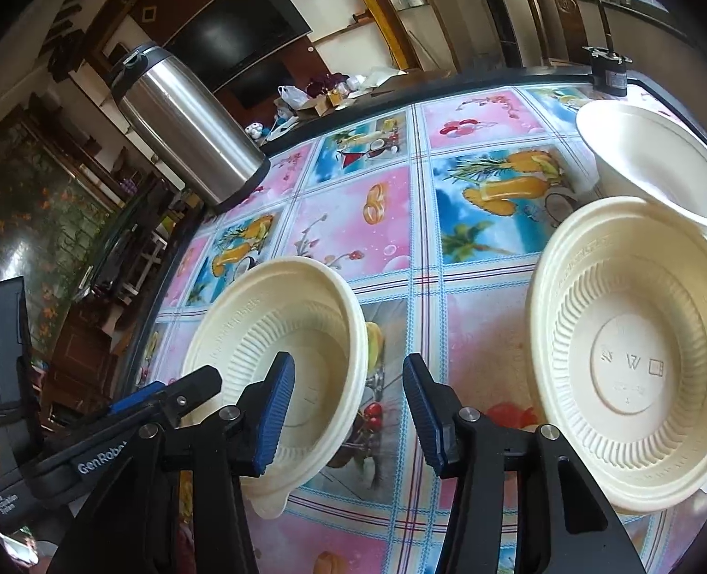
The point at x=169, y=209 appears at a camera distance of 154.0 cm.
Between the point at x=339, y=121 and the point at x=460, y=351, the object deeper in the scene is the point at x=339, y=121.
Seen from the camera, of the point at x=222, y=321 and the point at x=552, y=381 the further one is the point at x=222, y=321.
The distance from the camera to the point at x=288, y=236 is 27.7 cm.
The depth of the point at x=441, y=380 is 14.1 cm.
